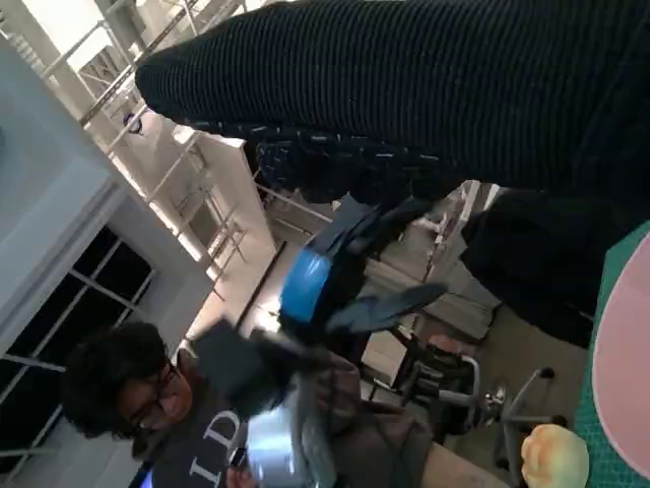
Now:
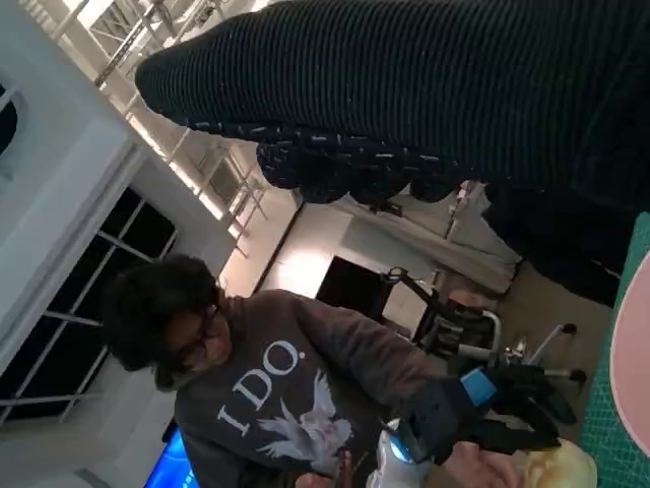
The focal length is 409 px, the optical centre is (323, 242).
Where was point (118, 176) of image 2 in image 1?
[96, 213]
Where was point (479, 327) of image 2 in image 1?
[459, 373]
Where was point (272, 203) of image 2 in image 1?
[251, 247]
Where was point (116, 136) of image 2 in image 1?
[97, 174]
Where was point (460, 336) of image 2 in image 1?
[440, 381]
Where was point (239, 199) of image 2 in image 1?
[218, 242]
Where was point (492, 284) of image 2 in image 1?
[470, 329]
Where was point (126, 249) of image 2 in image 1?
[99, 289]
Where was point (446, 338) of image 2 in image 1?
[425, 384]
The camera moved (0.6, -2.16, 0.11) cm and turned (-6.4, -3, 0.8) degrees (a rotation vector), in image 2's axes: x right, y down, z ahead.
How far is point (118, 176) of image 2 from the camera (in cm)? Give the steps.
Same point in image 1: (96, 213)
Lens distortion: small
Corrected for the turn = (96, 213) rotated by (6.4, 3, -0.8) degrees = (120, 171)
Disparity in y = 171 - 176 = -5 px, too small to triangulate
Depth by eye ≈ 211.2 cm
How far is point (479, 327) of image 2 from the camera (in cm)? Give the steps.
Same point in image 1: (459, 373)
Lens distortion: small
Corrected for the turn = (459, 373) rotated by (6.4, 3, -0.8) degrees = (480, 324)
Disparity in y = 324 - 327 = -3 px, too small to triangulate
Depth by eye ≈ 237.7 cm
